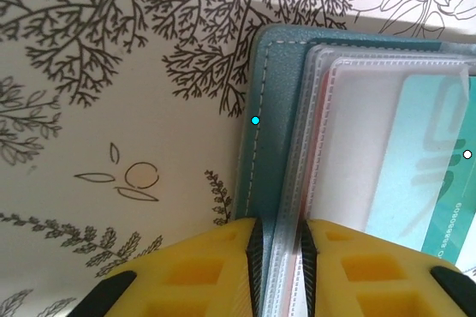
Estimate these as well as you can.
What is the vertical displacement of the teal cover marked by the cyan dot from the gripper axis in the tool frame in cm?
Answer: up: 3.5
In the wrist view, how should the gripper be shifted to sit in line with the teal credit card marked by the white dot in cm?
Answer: right: 6.1, up: 1.1
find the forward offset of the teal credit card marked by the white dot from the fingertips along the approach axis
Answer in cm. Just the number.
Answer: 2.3
